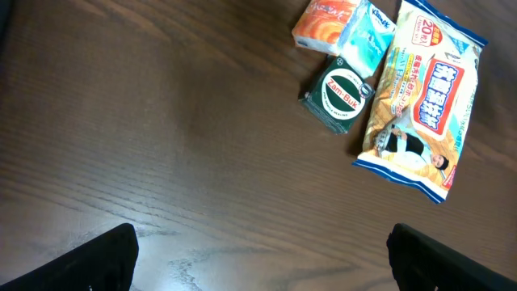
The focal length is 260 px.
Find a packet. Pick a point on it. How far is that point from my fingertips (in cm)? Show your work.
Where the fingertips would meet: at (257, 239), depth: about 9.5 cm
Packet: at (414, 144), depth: about 28.7 cm
Ahead = object depth - fingertip depth = 28.7 - 9.5 = 19.2 cm
Right of the fingertips: about 17.0 cm
Down from the fingertips: about -3.6 cm
Total distance = sqrt(ahead^2 + right^2 + down^2) = sqrt(19.2^2 + 17.0^2 + (-3.6)^2) = 25.9 cm
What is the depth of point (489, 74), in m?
0.38
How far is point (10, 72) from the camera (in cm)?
22.5
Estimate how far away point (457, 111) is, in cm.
30.5
